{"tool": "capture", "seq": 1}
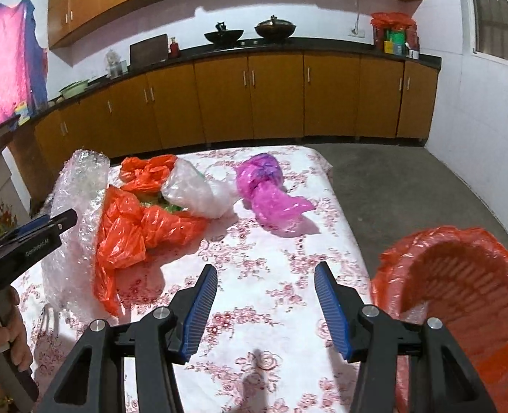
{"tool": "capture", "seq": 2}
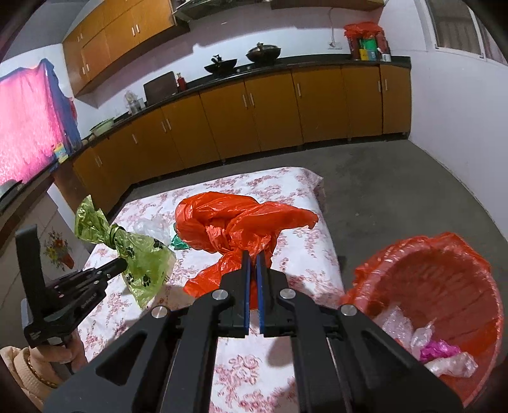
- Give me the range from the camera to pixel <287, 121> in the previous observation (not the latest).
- about 159.0 centimetres
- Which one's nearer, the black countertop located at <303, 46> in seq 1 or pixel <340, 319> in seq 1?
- pixel <340, 319> in seq 1
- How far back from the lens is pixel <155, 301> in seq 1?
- about 20.4 centimetres
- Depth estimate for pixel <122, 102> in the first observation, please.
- about 147.0 centimetres
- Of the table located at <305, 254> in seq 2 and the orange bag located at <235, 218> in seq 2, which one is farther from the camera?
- the table
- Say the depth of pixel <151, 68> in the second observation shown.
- about 160.1 centimetres
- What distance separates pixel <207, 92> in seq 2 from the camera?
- about 136.7 centimetres
